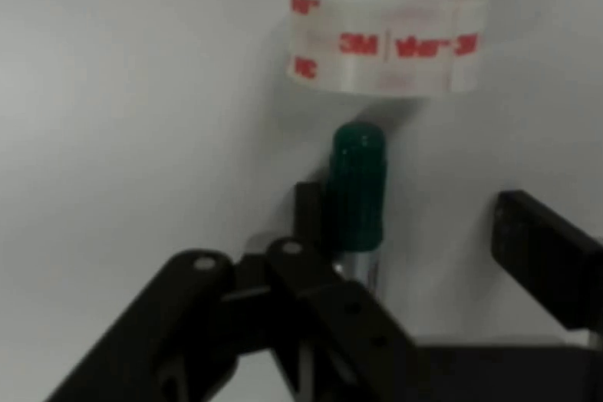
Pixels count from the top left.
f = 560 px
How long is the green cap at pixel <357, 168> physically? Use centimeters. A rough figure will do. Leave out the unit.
4
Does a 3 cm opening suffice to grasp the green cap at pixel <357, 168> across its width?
Yes
